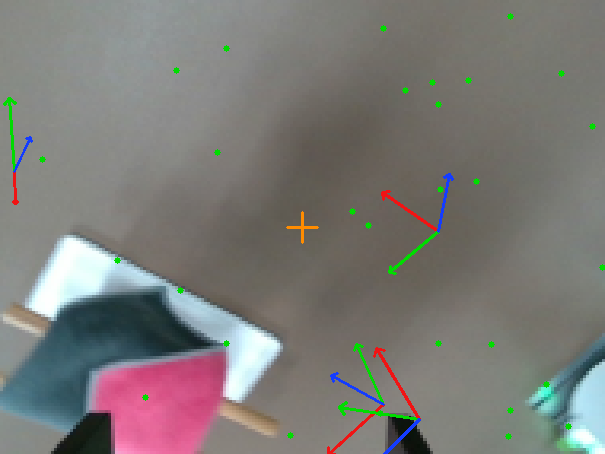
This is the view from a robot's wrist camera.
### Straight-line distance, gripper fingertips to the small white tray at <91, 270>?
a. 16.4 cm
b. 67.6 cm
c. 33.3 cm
c. 33.3 cm

